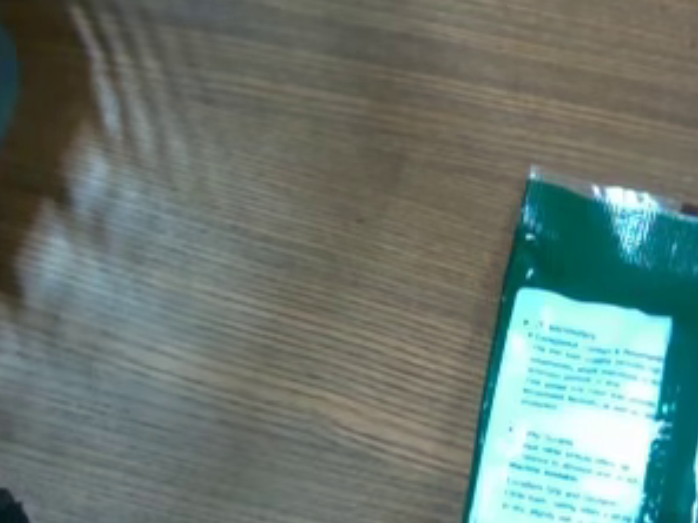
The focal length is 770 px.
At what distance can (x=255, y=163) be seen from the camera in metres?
0.278

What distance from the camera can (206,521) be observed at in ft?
0.827

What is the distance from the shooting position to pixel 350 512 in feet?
0.814

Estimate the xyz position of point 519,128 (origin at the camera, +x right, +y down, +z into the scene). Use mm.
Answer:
(62, -48, 273)

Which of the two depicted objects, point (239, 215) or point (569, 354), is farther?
point (239, 215)

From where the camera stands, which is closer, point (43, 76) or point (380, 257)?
point (380, 257)

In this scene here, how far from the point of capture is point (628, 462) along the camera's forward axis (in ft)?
0.749

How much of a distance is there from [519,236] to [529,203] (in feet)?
0.042

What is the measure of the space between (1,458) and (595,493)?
0.628ft

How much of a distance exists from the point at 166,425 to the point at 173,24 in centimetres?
14.6

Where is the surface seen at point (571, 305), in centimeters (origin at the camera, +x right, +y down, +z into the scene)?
(7.3, 1.4, 24.4)

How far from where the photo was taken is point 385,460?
25.1cm

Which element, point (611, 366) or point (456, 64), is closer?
point (611, 366)

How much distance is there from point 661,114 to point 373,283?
0.402ft

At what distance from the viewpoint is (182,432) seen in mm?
259

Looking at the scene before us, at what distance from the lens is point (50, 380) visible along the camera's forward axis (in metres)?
0.267

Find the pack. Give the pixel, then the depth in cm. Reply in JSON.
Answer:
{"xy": [692, 472], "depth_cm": 22.6}

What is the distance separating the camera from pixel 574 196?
0.263 meters
